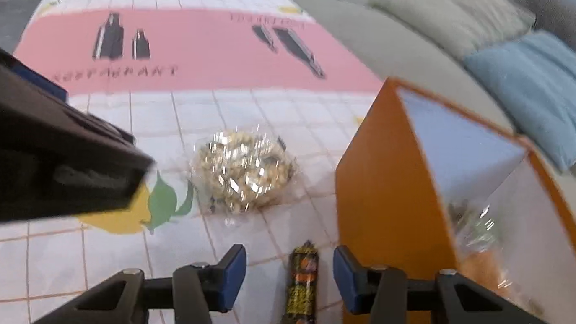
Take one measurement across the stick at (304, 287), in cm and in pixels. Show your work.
True size: about 2.0 cm
Edges: (287, 286), (316, 288)
Apparent size = sqrt((316 - 287)^2 + (288 - 286)^2) = 29 px
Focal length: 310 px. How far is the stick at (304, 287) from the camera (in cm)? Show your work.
Distance from the camera = focal length * true size / apparent size = 310 * 2.0 / 29 = 21.4 cm
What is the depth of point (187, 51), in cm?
39.6
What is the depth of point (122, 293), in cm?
7.5
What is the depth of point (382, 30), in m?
0.777
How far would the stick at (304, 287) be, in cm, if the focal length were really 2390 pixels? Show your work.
Distance from the camera = focal length * true size / apparent size = 2390 * 2.0 / 29 = 164.8 cm
